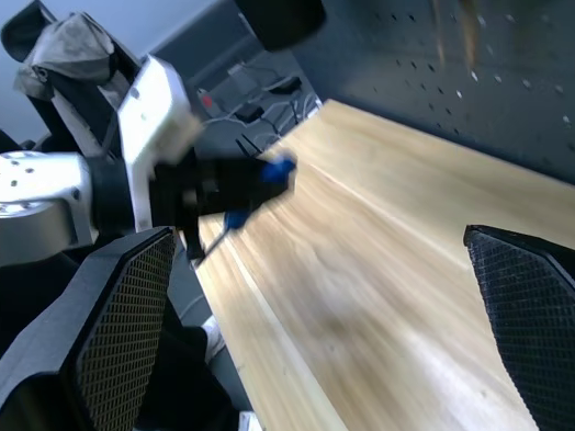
Q1. Find the distance between the spot at (216, 429) and the camera.
[1] 264.3 centimeters
[2] 160.0 centimeters
[3] 436.5 centimeters
[4] 96.9 centimeters
A1. [4] 96.9 centimeters

Q2. Less than 5 centimeters from the camera: is that where the spot at (111, 389) is?
[1] Yes
[2] No
A2. [2] No

Q3. Given the spot at (295, 258) and the spot at (509, 168), return the one farther from the camera.
[1] the spot at (295, 258)
[2] the spot at (509, 168)
A3. [1] the spot at (295, 258)

Q4. From the spot at (309, 157), how far is the spot at (216, 429)?
[1] 137.9 centimeters
[2] 72.1 centimeters
A4. [2] 72.1 centimeters

Q5. What's the distance to the spot at (403, 282) from the camera position?
[1] 33.7 centimeters
[2] 68.0 centimeters
[3] 16.7 centimeters
[4] 137.1 centimeters
A5. [1] 33.7 centimeters

Q6. Compute the depth of the spot at (396, 47) in camera coordinates.
[1] 63.6 centimeters
[2] 40.0 centimeters
A6. [2] 40.0 centimeters

Q7. Could you estimate how far the spot at (309, 157) is from the camera?
[1] 53.8 centimeters
[2] 111.9 centimeters
A7. [1] 53.8 centimeters

Q8. Length of the straight line joining the spot at (396, 47) and the spot at (111, 389)?
[1] 166.1 centimeters
[2] 81.8 centimeters
[3] 19.8 centimeters
[4] 40.2 centimeters
A8. [4] 40.2 centimeters

